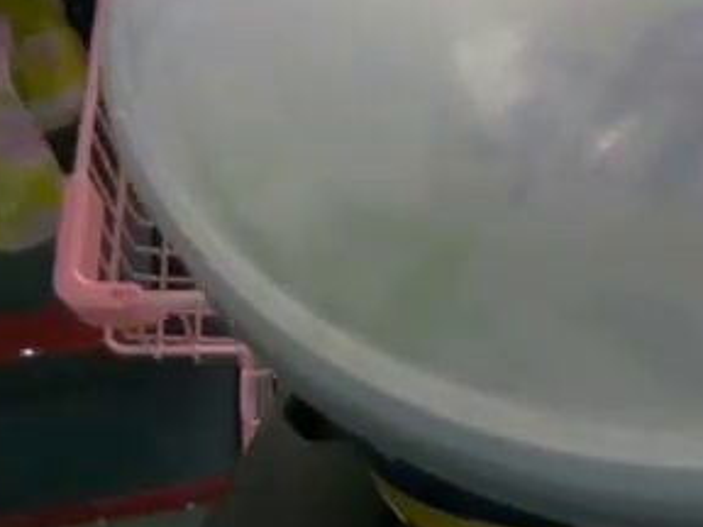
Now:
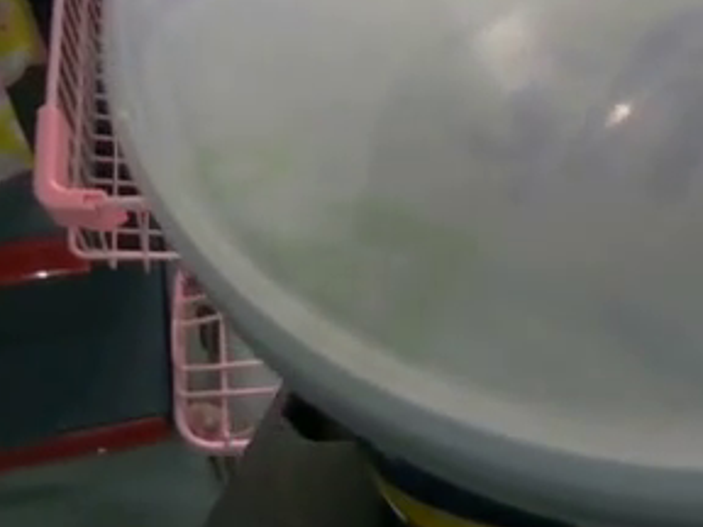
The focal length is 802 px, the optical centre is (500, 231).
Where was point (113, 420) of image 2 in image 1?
[177, 480]
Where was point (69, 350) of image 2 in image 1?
[133, 401]
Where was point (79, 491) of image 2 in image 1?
out of view
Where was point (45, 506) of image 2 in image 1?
out of view
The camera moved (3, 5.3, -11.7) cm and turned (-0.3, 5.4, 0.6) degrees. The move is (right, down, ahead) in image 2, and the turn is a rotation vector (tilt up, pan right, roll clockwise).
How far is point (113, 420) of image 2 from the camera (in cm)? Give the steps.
Match in image 1: (177, 480)
Lens distortion: small
Corrected for the turn = (177, 480) rotated by (0.3, -5.4, -0.6) degrees = (89, 490)
Disparity in y = 490 − 420 = 70 px
Pixels from centre = 490 − 231 = 259 px
Depth = (focal length × move down − pixels from centre × move ahead) ÷ disparity = (802 × 5.3 − 259 × (-11.7)) ÷ 70 = (4250.6 − (-3030.3)) ÷ 70 = 7280.9 ÷ 70 = 104.0 cm
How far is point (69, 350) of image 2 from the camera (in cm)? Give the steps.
Match in image 1: (133, 401)
Lens distortion: small
Corrected for the turn = (133, 401) rotated by (0.3, -5.4, -0.6) degrees = (40, 409)
Disparity in y = 409 − 350 = 59 px
Pixels from centre = 409 − 231 = 178 px
Depth = (focal length × move down − pixels from centre × move ahead) ÷ disparity = (802 × 5.3 − 178 × (-11.7)) ÷ 59 = (4250.6 − (-2082.6)) ÷ 59 = 6333.2 ÷ 59 = 107.3 cm
